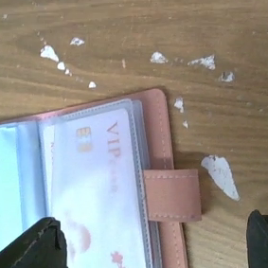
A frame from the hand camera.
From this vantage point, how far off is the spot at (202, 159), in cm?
17 cm
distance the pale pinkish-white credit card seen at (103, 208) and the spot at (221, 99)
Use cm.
7 cm
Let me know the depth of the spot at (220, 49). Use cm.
17 cm
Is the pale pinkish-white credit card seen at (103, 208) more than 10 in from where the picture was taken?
no
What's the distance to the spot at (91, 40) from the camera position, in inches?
8 in
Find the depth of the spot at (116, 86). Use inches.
7 in
